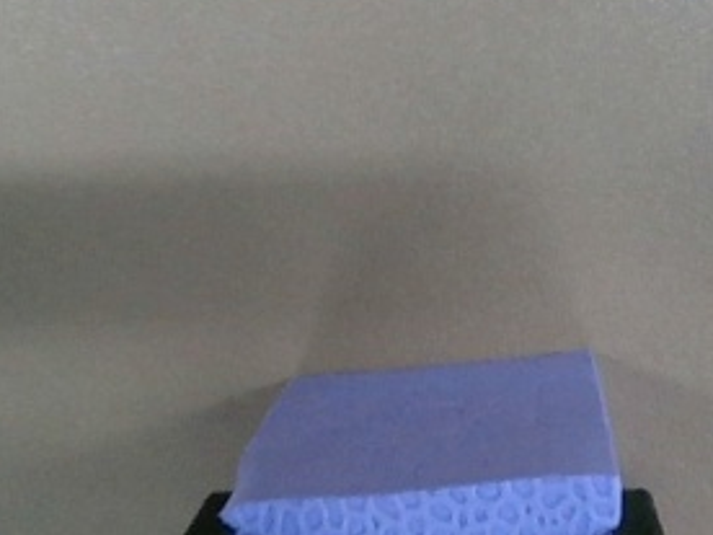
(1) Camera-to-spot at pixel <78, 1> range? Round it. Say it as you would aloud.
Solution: Twenty centimetres
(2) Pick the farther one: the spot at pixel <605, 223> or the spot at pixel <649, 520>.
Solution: The spot at pixel <605, 223>
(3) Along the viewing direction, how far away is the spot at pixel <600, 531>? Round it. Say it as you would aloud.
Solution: Fourteen centimetres
